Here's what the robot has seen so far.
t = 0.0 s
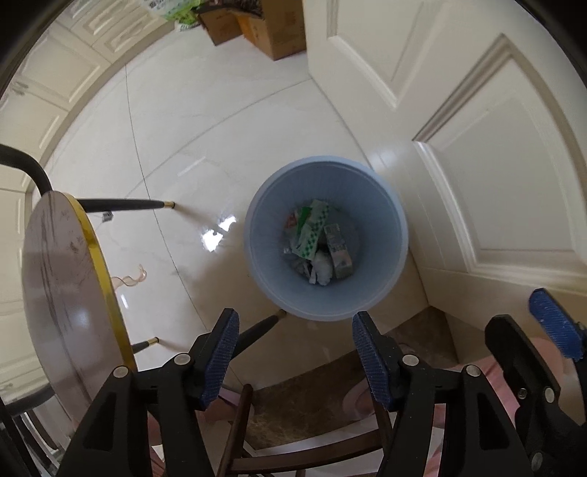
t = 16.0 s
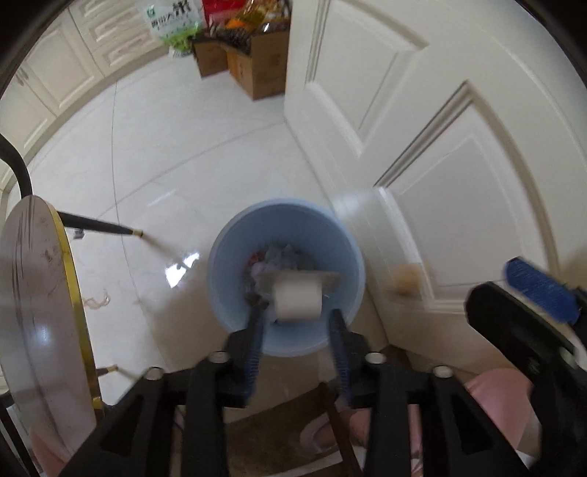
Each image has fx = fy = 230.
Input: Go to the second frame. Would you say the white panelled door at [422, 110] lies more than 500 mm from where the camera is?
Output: No
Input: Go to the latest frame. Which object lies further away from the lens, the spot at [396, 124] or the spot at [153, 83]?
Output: The spot at [153, 83]
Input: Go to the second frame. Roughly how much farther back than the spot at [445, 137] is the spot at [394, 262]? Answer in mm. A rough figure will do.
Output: 240 mm
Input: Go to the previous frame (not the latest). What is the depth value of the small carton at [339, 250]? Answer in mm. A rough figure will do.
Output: 563 mm
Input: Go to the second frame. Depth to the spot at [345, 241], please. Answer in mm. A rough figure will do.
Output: 374 mm
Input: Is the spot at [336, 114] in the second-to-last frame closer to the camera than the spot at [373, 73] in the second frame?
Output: No
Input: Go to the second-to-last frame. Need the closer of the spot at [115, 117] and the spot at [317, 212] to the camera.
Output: The spot at [317, 212]
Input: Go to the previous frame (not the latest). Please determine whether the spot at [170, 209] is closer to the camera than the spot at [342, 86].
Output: No
